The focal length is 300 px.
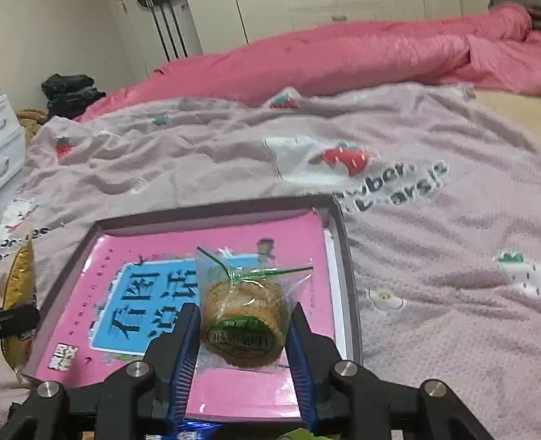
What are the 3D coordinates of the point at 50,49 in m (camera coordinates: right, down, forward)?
(-1.683, -1.388, 1.630)

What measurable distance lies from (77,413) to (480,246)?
31.0cm

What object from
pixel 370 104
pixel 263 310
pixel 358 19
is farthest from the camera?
pixel 358 19

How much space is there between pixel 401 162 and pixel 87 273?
396 millimetres

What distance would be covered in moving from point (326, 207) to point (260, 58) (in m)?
0.580

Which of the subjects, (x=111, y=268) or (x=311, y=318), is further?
(x=111, y=268)

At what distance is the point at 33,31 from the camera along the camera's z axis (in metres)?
1.429

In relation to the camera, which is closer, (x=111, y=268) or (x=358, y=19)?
(x=111, y=268)

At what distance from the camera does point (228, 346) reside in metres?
0.105

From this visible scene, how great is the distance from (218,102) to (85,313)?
51.3 cm

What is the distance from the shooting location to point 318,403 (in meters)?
0.069

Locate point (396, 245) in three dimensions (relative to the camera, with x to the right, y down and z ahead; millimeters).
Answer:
(122, 24, 274)

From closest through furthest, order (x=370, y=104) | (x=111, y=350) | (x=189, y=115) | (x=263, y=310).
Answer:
(x=263, y=310), (x=111, y=350), (x=370, y=104), (x=189, y=115)

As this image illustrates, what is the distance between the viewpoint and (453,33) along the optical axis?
851 millimetres

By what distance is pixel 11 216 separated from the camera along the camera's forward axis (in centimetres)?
46.0

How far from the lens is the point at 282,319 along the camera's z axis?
105mm

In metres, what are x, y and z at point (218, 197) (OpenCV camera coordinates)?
(-0.069, -0.031, 0.401)

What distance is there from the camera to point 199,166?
455 millimetres

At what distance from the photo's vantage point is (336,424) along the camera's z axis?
0.064 meters

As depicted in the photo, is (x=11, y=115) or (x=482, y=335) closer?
(x=482, y=335)

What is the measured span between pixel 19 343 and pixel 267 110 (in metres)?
0.519

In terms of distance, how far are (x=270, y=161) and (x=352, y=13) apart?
2.387 m

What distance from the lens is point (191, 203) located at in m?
0.395
